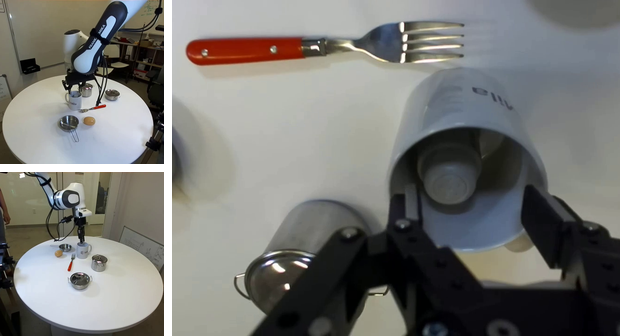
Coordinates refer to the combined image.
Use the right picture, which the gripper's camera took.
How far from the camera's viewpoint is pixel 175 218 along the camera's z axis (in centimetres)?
34.6

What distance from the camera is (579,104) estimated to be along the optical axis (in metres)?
0.241

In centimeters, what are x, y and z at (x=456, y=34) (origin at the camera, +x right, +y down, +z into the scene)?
(4.0, -8.9, 22.7)

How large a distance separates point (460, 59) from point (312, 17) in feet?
0.342

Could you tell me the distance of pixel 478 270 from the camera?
33.4cm

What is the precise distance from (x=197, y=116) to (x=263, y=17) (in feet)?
0.341

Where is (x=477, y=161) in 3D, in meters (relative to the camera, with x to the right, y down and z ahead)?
(0.049, -0.004, 0.204)

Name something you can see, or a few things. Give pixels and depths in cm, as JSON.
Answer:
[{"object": "salt cellar", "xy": [450, 182], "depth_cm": 19.8}, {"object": "red-handled fork", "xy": [250, 50], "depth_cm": 23.9}]

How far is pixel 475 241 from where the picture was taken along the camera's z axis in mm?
196

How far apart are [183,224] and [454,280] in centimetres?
34.4

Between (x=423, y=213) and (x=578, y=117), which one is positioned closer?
(x=423, y=213)

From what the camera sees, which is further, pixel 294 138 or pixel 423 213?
pixel 294 138

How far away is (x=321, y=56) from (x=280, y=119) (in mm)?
63

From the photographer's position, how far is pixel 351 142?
279 mm

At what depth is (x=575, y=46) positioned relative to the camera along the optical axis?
222 millimetres

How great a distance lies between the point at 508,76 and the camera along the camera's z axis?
23.8 cm

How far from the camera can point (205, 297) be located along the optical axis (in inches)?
16.03

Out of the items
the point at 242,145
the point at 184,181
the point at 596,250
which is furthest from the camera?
the point at 184,181
